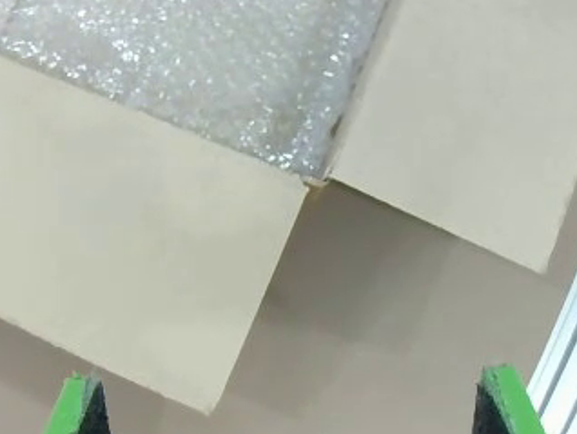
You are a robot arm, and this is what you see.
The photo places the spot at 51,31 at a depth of 384 millimetres.
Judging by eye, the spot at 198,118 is 377 millimetres from the camera.
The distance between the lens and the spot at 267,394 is 383 millimetres.
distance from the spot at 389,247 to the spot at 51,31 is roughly 248 millimetres
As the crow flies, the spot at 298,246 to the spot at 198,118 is 95 millimetres.
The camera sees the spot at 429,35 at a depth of 288 millimetres.
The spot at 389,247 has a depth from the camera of 388 millimetres.
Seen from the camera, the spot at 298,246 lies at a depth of 388 millimetres.
